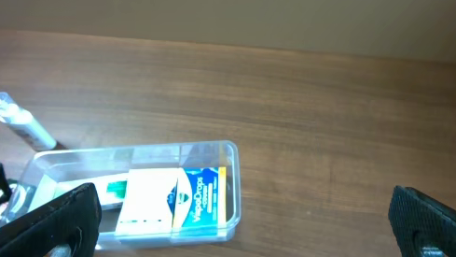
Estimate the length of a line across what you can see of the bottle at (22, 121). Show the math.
Physical size ~ 4.2 cm
Edge pixels: (14, 132), (29, 113)
Apparent size = sqrt((29 - 14)**2 + (132 - 113)**2) = 24 px
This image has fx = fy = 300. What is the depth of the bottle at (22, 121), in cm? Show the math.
Depth = focal length * physical size / apparent size = 300 * 4.2 / 24 = 52.5 cm
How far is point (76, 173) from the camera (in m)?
0.491
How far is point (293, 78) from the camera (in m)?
0.698
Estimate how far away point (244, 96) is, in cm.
66.2
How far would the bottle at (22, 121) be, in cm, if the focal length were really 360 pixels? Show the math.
Depth = focal length * physical size / apparent size = 360 * 4.2 / 24 = 63.0 cm
